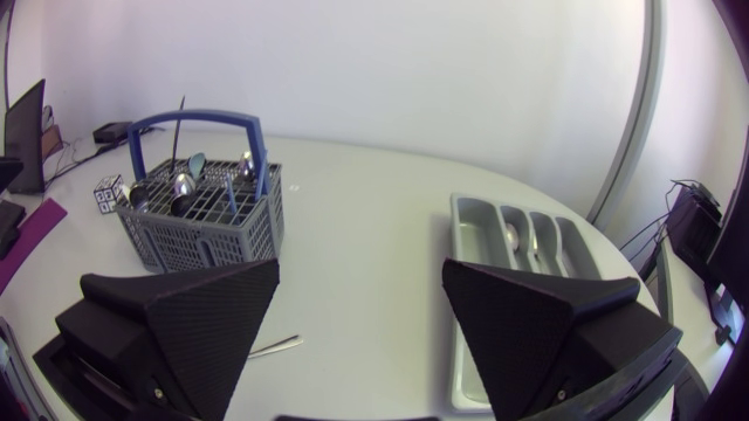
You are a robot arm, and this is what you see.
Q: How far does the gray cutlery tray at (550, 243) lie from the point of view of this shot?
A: 0.393 m
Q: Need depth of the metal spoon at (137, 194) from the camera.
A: 0.227 m
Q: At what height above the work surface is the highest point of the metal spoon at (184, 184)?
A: 0.150 m
